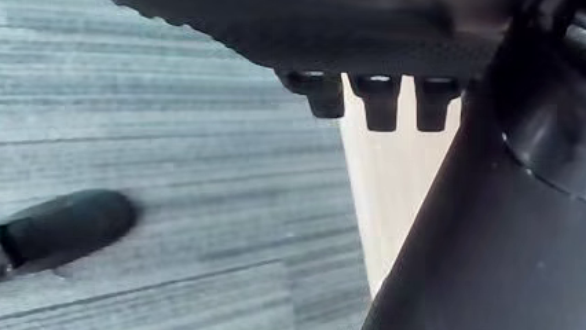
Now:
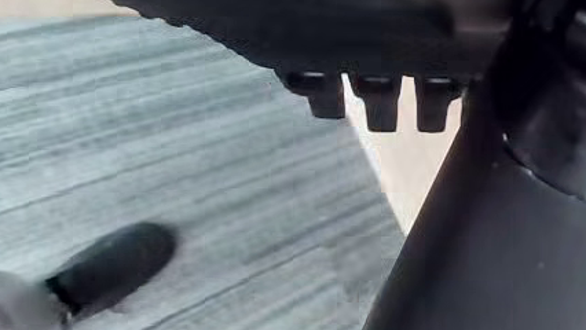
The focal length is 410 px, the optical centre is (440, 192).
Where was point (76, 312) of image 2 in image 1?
[17, 266]
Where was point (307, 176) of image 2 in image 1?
[288, 189]
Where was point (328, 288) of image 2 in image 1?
[277, 305]
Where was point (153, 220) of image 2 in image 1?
[121, 193]
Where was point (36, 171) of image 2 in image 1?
[20, 115]
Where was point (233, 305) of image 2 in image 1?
[175, 300]
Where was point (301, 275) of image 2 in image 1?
[254, 286]
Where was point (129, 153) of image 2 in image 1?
[120, 122]
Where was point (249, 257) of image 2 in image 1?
[206, 255]
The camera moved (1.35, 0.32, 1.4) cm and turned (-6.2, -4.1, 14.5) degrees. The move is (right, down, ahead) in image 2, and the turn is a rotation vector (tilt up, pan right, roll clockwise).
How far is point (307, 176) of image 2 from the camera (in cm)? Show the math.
Same point in image 1: (288, 189)
Lens distortion: small
Corrected for the turn = (288, 189) rotated by (6.2, 4.1, -14.5) degrees = (319, 179)
Shift in x = 319 - 307 = 12 px
Pixels from centre = 319 - 440 = -121 px
Depth = (focal length * move right - pixels from centre * move ahead) / shift = (410 * 1.35 - (-121) * 1.4) / 12 = (553.5 - (-169.4)) / 12 = 722.9 / 12 = 60.2 cm
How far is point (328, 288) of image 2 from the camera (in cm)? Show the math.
Same point in image 1: (277, 305)
Lens distortion: small
Corrected for the turn = (277, 305) rotated by (6.2, 4.1, -14.5) degrees = (340, 288)
Shift in x = 340 - 328 = 12 px
Pixels from centre = 340 - 440 = -100 px
Depth = (focal length * move right - pixels from centre * move ahead) / shift = (410 * 1.35 - (-100) * 1.4) / 12 = (553.5 - (-140)) / 12 = 693.5 / 12 = 57.8 cm
